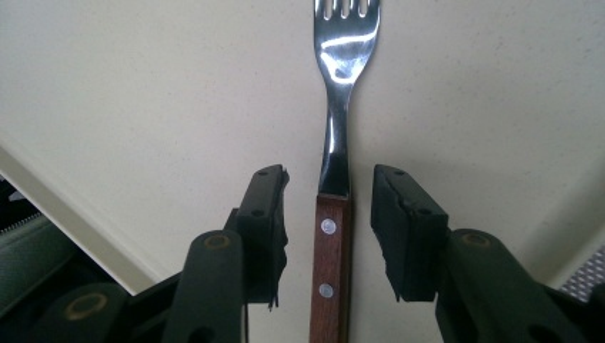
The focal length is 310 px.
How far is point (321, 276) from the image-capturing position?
11.3cm

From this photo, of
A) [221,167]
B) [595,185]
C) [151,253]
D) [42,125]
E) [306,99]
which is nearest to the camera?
[595,185]

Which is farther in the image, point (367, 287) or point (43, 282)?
point (43, 282)

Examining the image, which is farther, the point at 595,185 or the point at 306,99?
the point at 306,99

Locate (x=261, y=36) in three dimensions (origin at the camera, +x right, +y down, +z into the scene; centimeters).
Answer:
(-1.7, -5.7, 13.1)

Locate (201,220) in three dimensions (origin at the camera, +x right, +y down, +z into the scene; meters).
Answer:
(-0.052, 0.026, 0.161)

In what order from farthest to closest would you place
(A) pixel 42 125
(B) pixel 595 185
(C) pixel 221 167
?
1. (A) pixel 42 125
2. (C) pixel 221 167
3. (B) pixel 595 185

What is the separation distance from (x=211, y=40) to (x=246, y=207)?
9.9cm

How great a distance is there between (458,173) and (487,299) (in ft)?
0.225

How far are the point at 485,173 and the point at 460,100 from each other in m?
0.027

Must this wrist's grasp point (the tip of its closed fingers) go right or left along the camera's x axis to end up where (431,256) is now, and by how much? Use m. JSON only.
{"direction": "right", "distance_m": 0.021}

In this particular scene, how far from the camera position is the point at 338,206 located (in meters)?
0.107

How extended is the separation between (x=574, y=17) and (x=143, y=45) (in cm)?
17.5

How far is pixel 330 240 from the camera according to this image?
11.1cm

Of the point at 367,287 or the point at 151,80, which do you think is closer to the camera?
the point at 367,287

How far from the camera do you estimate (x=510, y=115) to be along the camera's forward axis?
0.331 ft

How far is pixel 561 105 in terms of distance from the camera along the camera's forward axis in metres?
0.095

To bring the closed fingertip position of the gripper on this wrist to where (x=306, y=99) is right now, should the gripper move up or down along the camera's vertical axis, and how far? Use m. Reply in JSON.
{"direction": "up", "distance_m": 0.036}

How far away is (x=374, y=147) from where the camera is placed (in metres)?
0.121

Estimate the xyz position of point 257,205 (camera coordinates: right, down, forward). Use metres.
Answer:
(-0.011, 0.008, 0.076)

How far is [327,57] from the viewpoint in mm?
117

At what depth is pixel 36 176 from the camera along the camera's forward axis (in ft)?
0.664

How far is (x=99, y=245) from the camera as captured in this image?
0.593 ft

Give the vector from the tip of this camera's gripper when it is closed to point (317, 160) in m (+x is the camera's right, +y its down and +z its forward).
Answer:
(-0.002, -0.011, 0.019)

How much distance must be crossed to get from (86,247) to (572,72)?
234mm

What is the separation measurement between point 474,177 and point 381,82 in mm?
48

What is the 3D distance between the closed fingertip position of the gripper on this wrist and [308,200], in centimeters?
2.5
